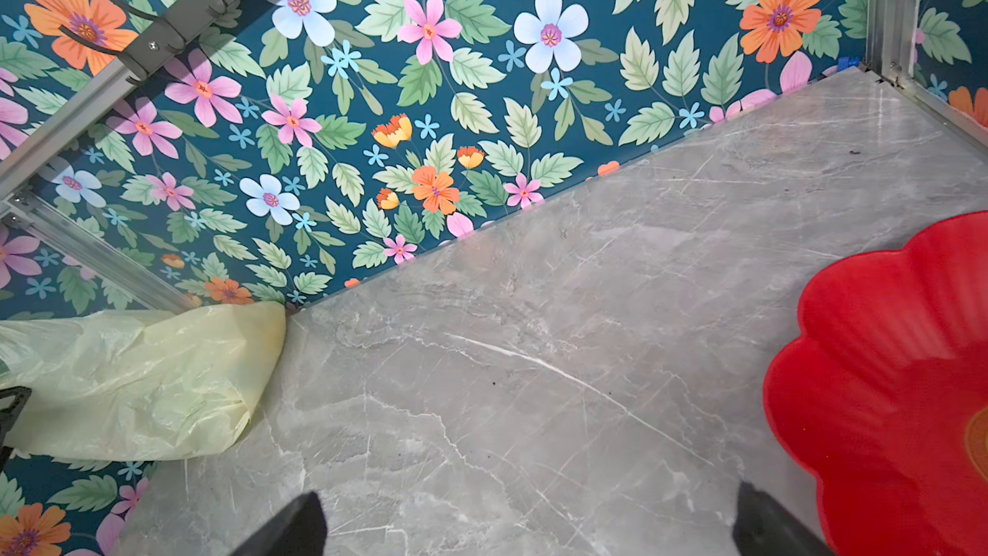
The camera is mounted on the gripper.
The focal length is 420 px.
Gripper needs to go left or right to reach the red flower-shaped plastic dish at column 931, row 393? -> Right.
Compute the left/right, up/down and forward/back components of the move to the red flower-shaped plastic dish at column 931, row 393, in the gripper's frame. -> 25.9 cm right; 9.3 cm down; 14.6 cm forward.
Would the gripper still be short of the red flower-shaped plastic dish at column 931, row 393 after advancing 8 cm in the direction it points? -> Yes.
